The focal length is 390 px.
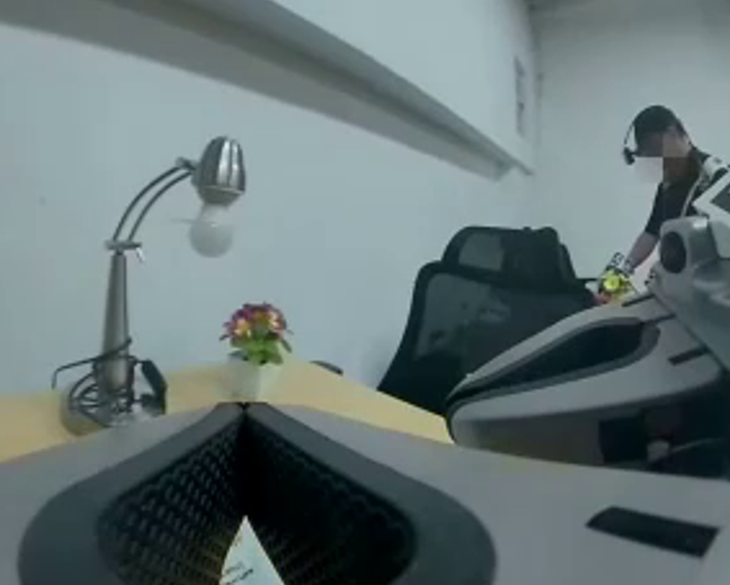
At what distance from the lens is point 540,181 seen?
3.343 m

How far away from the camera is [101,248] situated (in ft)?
2.058

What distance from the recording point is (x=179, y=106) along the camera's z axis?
2.288ft

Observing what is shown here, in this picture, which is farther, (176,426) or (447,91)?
(447,91)

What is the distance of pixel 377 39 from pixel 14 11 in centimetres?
97.3

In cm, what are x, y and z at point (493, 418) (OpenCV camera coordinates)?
(5.0, 4.8, 15.6)

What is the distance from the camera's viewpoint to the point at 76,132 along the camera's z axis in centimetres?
52.7

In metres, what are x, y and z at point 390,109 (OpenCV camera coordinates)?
(0.128, -0.697, 1.437)

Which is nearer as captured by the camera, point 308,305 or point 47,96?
point 47,96

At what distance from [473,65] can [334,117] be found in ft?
3.571

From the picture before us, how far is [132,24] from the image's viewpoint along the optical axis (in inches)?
21.88

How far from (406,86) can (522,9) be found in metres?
2.551

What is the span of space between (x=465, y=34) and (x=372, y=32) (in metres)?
0.951

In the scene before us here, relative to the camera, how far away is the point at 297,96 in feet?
3.275

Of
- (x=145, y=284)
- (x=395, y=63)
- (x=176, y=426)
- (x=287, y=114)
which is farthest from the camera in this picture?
(x=395, y=63)

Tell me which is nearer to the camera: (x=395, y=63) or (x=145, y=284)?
(x=145, y=284)

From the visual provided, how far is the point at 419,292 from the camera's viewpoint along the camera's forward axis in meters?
1.316

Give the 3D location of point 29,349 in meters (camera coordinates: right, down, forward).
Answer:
(-0.590, 0.135, 0.546)

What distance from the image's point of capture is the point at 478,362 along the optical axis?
1120mm

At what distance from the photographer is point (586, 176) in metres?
3.175

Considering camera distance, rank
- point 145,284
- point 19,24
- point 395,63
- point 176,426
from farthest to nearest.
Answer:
1. point 395,63
2. point 145,284
3. point 19,24
4. point 176,426

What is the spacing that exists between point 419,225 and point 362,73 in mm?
788

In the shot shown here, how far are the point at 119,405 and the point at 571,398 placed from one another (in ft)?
1.664
